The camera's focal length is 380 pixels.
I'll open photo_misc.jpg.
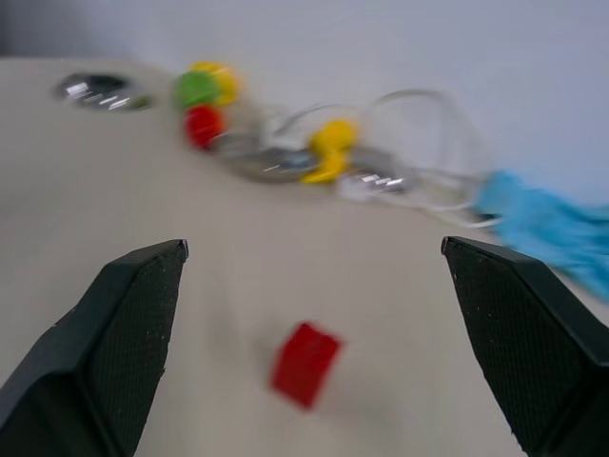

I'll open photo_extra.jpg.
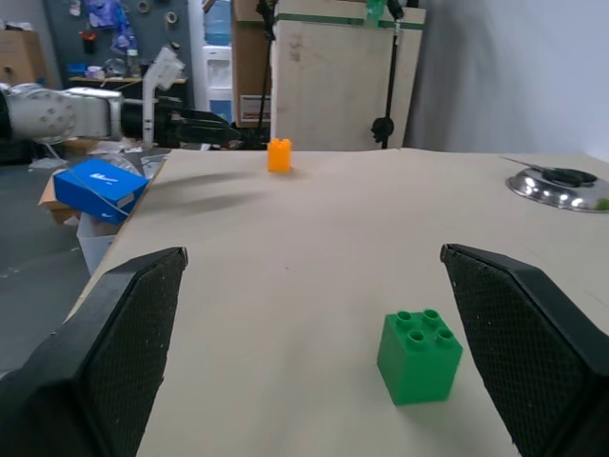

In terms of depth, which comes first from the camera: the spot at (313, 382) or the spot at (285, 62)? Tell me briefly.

The spot at (313, 382) is nearer.

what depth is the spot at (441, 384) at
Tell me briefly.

I'd estimate 7.8 in.

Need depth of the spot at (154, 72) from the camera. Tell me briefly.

The camera is 16.8 in from the spot at (154, 72).

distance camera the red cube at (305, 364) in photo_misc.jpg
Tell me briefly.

Somewhere near 8.4 in.

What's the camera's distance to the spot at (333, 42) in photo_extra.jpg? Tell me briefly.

41.1 in, roughly.

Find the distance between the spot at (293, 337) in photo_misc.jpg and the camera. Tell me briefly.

8.8 in or so.

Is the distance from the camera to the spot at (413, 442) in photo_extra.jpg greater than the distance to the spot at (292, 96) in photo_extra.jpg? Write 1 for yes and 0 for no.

0

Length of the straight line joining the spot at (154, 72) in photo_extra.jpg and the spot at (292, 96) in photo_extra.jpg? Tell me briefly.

The distance is about 28.3 in.

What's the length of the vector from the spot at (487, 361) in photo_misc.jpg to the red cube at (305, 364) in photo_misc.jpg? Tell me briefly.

Estimated: 5.8 in.

